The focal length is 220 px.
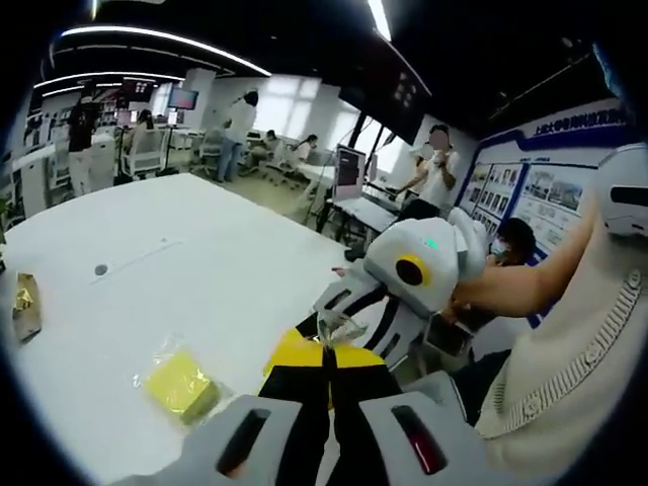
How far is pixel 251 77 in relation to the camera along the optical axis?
4.321 metres

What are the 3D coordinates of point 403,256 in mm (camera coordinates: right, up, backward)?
(51, -9, -139)

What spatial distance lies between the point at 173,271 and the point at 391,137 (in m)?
1.788

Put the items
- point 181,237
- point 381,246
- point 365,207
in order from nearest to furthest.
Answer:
point 381,246 → point 181,237 → point 365,207

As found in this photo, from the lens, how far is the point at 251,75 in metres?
4.313

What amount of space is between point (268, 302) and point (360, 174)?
85.6 cm

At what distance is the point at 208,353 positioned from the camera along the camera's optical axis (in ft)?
0.922

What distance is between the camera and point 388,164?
4280 mm

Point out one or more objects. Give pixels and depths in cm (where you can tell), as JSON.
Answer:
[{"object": "white table", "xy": [192, 273], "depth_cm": 42.1}, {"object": "gold packet", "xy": [22, 304]}]

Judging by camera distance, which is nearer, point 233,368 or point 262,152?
point 233,368

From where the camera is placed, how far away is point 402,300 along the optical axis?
17.1cm

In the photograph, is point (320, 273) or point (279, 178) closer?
point (320, 273)

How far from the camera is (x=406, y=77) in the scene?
2.333ft

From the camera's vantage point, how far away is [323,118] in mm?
4356

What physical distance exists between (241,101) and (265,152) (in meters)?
1.243

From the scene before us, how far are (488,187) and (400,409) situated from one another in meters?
3.435

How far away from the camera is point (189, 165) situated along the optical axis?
338.4cm

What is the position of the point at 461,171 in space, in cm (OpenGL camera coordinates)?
(276.8, 149.1, -367.1)
